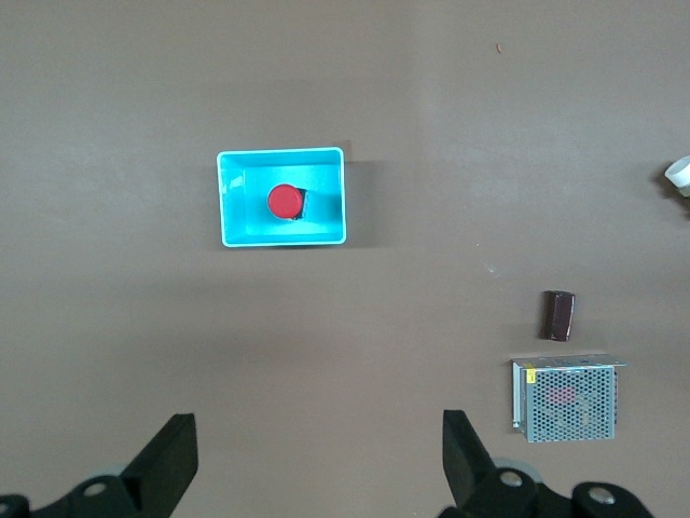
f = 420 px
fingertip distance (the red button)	33.8 cm
